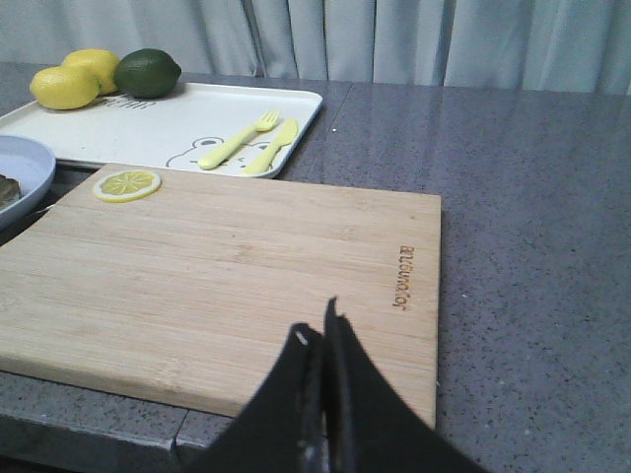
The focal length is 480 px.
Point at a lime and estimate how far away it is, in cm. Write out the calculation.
Position in the image: (148, 73)
Opposite edges: (114, 73), (180, 73)
Size in pixels = 180 - 114 = 66 px
Real size ≈ 8.7 cm
Distance from the camera = focal length × real size / size in pixels = 480 × 8.7 / 66 = 63.3 cm
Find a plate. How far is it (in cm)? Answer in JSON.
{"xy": [27, 162], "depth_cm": 50.0}
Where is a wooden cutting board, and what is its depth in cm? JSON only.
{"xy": [165, 296], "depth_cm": 32.5}
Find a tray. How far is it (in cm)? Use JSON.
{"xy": [168, 132], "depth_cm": 59.2}
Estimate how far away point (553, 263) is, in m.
0.38
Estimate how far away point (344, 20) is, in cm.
71.9
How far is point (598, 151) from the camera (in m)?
0.54
